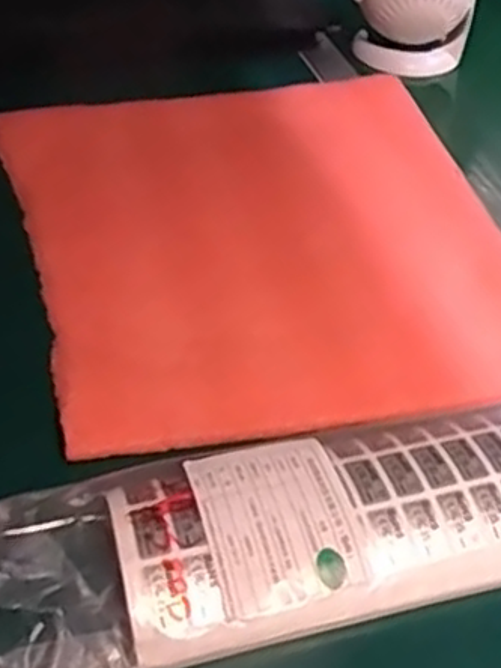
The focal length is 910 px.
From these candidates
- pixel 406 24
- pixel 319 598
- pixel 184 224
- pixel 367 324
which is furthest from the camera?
pixel 406 24

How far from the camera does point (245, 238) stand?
672 millimetres

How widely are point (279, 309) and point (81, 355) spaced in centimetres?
13.6

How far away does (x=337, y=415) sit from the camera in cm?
54.6

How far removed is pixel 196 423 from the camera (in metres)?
0.534

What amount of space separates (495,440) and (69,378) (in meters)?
0.249

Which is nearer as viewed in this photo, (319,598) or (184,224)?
(319,598)

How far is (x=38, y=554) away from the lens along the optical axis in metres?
0.446

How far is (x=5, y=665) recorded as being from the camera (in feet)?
1.395

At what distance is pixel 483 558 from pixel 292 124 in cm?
44.1

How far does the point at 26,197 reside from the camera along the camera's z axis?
69.3 centimetres

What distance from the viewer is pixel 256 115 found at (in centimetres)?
79.0

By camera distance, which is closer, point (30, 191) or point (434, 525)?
point (434, 525)

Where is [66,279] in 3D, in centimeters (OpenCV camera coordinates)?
(-12.4, -3.8, 62.3)

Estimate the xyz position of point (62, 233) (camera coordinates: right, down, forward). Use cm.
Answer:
(-13.5, -7.3, 66.0)

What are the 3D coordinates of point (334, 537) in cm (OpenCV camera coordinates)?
(4.2, 9.9, 45.7)

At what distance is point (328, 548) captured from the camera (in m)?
0.453

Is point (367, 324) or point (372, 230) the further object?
point (372, 230)

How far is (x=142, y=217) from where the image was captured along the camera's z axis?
67.8 cm

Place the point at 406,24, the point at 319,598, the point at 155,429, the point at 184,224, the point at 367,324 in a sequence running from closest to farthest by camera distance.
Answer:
1. the point at 319,598
2. the point at 155,429
3. the point at 367,324
4. the point at 184,224
5. the point at 406,24

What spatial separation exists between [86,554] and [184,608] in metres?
0.053

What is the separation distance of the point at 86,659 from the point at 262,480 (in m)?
0.119

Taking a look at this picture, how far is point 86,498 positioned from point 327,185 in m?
0.337
